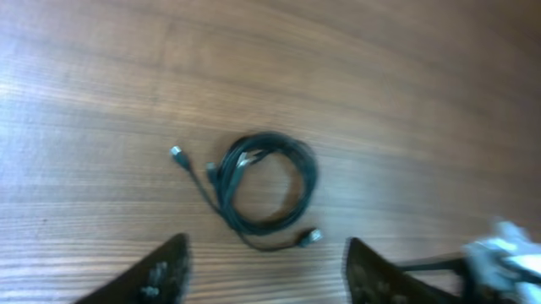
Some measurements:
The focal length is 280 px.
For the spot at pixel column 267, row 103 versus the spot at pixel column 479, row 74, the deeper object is the spot at pixel column 479, row 74.
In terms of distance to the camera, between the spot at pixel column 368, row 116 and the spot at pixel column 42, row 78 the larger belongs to the spot at pixel column 368, row 116.
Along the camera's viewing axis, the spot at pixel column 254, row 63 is 31.7 cm out.
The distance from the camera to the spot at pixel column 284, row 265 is 33.1 cm.
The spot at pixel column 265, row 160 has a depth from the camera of 32.1 cm.
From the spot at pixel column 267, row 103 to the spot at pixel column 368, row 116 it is 15.5 cm.
